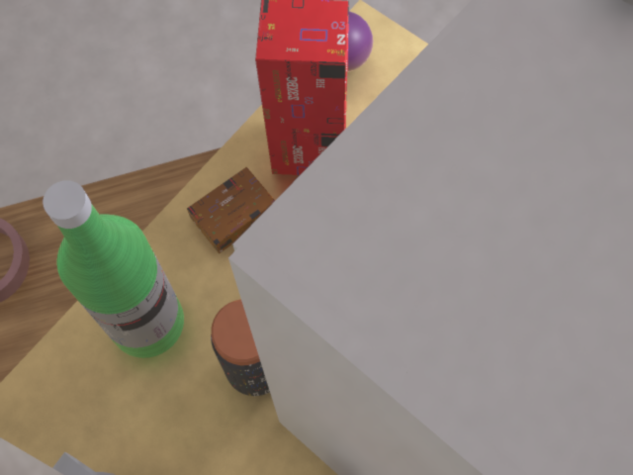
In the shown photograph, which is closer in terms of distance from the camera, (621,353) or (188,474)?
(621,353)

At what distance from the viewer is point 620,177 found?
0.467 m

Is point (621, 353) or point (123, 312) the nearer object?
point (621, 353)

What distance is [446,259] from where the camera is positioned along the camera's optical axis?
17.80 inches

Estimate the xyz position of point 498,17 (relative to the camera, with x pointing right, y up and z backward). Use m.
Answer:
(0.102, 0.123, -0.505)

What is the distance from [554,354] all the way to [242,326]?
38.5 cm

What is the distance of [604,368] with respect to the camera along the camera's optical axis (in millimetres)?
430

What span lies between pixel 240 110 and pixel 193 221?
1.012 meters

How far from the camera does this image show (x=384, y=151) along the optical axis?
0.475m

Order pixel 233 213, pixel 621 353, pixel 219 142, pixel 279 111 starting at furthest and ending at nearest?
pixel 219 142 > pixel 233 213 > pixel 279 111 > pixel 621 353

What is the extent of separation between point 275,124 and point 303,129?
0.027 metres

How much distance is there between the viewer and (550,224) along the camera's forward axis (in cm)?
45.8

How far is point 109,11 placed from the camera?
2.031m

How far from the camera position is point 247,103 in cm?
193.8

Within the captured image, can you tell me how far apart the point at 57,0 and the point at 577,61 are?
176.8cm

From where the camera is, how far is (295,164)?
0.951 metres

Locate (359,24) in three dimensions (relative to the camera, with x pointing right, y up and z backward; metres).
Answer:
(0.046, 0.228, -0.971)
